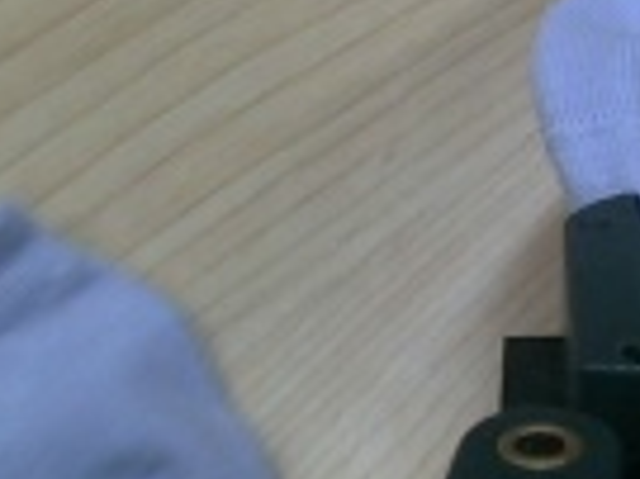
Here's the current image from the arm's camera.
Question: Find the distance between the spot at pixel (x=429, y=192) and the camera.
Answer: 17.7 centimetres.

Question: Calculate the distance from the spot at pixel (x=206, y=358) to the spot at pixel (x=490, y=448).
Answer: 9.9 centimetres.

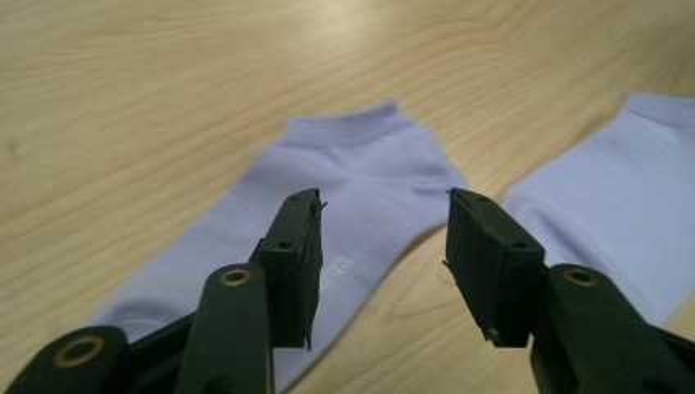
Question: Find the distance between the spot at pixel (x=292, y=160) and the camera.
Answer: 17.1 centimetres.

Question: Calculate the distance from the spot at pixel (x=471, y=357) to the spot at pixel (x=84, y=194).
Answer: 19.0 centimetres.

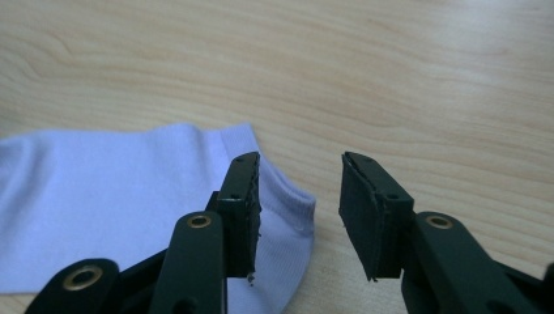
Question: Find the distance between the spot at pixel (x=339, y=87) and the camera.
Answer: 17.7 centimetres.

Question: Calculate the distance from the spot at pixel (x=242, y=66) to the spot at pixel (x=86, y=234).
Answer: 13.0 centimetres.

